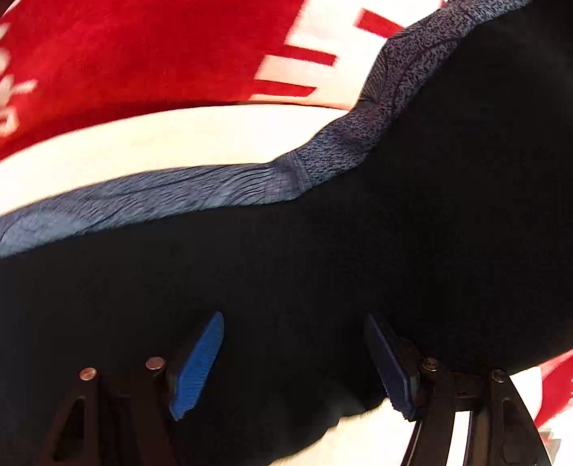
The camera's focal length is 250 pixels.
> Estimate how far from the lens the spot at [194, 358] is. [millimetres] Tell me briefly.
The spot at [194, 358] sits about 84 mm away.
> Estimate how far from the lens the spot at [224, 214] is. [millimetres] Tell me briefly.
The spot at [224, 214] sits about 174 mm away.
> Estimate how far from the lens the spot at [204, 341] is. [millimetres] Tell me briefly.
The spot at [204, 341] sits about 96 mm away.
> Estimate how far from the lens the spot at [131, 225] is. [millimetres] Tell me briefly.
The spot at [131, 225] sits about 162 mm away.
